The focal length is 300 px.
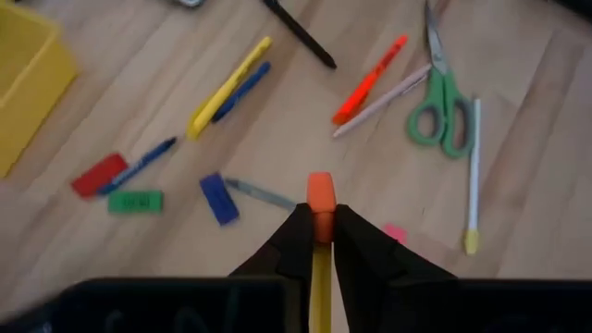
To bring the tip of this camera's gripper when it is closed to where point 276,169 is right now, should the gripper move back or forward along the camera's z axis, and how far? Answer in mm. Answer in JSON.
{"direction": "forward", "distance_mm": 194}

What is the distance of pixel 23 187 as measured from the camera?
27.4 cm

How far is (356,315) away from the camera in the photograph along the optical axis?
7.7 cm

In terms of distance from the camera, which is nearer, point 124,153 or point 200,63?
point 124,153

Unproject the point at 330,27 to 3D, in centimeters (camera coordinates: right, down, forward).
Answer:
(3.8, -16.4, 34.4)

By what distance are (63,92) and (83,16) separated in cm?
8.8

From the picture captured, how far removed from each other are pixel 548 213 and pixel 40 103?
1.732ft

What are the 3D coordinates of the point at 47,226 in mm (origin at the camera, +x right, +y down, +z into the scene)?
(-228, 52, 270)

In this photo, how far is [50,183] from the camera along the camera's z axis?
0.28m

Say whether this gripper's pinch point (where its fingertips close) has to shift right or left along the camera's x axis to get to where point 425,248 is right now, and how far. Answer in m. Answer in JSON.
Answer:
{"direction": "right", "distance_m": 0.121}

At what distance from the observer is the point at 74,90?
0.973 ft

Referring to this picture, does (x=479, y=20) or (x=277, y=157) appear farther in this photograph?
(x=479, y=20)

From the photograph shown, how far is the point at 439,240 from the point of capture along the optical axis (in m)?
0.31

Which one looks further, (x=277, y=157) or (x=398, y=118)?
(x=398, y=118)

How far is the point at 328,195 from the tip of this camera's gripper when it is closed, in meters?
0.01

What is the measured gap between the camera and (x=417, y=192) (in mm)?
316

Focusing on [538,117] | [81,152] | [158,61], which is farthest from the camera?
[538,117]

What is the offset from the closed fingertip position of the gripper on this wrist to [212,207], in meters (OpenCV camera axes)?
(-0.091, 0.017, 0.174)

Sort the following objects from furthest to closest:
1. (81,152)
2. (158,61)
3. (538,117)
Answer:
(538,117)
(158,61)
(81,152)

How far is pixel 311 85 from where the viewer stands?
1.070 feet

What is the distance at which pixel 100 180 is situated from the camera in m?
0.28

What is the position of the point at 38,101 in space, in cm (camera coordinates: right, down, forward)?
(-23.3, -6.1, 26.6)

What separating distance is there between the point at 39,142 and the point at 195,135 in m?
0.15

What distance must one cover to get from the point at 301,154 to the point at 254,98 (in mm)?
77

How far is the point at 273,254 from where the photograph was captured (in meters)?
0.07

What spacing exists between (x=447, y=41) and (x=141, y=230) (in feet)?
1.30

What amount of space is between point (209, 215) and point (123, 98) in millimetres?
149
